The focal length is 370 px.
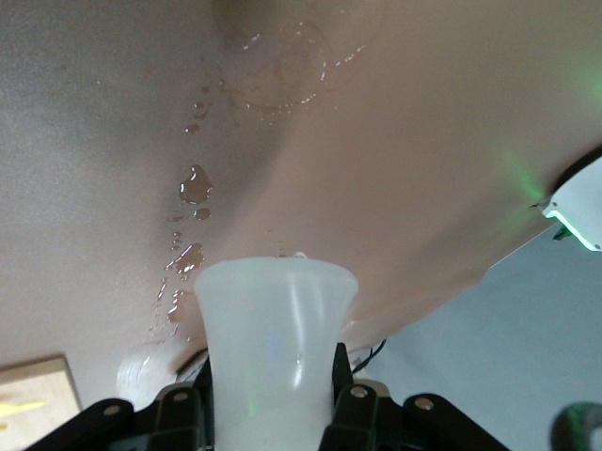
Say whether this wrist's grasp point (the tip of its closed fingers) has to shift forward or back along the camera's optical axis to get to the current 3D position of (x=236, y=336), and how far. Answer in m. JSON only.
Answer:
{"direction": "back", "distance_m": 0.038}

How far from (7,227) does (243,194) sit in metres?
0.149

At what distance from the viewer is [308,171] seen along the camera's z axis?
283mm

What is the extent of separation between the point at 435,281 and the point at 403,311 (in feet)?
0.548

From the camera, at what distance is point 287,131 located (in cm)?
23.9

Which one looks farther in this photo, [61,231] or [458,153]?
[458,153]

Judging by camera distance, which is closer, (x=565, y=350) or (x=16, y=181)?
(x=16, y=181)

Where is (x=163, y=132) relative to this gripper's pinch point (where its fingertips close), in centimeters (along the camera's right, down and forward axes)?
(-6.8, -11.3, 4.1)

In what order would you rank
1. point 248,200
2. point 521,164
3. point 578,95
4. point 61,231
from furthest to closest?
1. point 521,164
2. point 578,95
3. point 248,200
4. point 61,231

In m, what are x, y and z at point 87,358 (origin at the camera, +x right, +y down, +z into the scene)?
(-0.257, 0.156, 0.428)

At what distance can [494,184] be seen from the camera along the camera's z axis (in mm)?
434

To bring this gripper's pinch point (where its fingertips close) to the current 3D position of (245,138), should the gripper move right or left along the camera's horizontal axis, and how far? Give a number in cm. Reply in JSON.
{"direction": "left", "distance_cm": 2.5}

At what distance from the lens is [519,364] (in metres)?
1.394

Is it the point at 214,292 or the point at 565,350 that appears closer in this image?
the point at 214,292

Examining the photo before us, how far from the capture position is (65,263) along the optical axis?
268 mm

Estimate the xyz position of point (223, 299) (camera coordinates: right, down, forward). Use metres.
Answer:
(-0.028, 0.026, 0.130)

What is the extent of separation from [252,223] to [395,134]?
13.8cm

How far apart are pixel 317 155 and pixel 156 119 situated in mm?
117

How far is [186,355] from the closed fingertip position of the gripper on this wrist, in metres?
0.446

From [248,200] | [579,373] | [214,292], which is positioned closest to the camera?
[214,292]

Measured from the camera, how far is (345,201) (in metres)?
0.341

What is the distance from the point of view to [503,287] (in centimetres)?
141.7

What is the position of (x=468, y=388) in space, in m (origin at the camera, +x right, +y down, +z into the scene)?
(0.731, 0.714, 1.593)

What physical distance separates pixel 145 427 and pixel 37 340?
32.4 cm

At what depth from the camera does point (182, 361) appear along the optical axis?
571 millimetres

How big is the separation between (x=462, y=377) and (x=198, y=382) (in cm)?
177.6

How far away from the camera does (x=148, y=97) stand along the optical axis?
0.603 feet
